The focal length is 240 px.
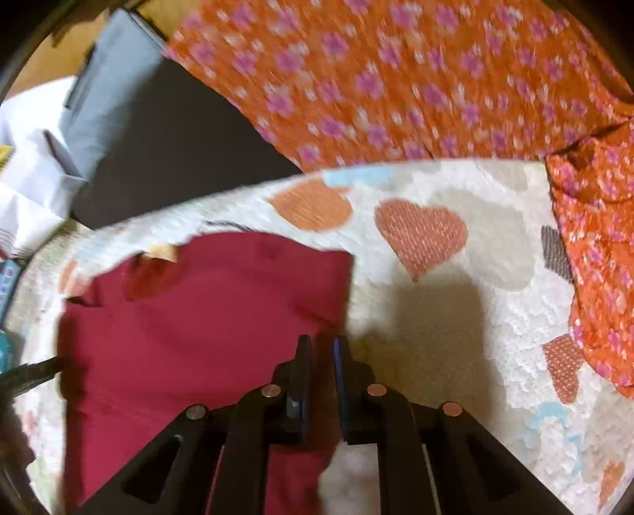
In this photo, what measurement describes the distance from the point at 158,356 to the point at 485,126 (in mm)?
462

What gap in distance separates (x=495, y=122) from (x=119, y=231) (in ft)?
2.14

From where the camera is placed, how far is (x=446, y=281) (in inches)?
6.89

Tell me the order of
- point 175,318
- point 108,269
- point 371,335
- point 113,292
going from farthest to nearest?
point 108,269
point 113,292
point 175,318
point 371,335

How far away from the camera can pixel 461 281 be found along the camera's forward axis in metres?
0.17

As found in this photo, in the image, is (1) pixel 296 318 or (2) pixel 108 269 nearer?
(1) pixel 296 318

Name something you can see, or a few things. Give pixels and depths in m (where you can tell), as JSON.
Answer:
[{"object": "orange floral cloth", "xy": [396, 79], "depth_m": 0.203}, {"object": "quilt", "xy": [456, 316], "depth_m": 0.160}, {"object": "tan neck label", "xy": [161, 252], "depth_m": 0.237}, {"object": "grey pillow", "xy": [106, 87]}]

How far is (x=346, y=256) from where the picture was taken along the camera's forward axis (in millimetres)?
201

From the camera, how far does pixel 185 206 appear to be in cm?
33.6

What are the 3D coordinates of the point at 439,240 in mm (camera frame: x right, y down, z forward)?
(107, -36, 196)

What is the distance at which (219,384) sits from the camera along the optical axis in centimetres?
15.0

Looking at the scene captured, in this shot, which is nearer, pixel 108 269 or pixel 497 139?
pixel 497 139

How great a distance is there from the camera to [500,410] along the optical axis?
0.388 feet

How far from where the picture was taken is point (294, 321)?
6.58 inches

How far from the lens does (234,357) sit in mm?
160

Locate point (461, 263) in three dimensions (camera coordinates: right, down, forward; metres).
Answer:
(0.120, -0.015, 0.180)

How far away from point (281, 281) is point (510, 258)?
20.6 cm

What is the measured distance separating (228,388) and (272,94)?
0.32 metres
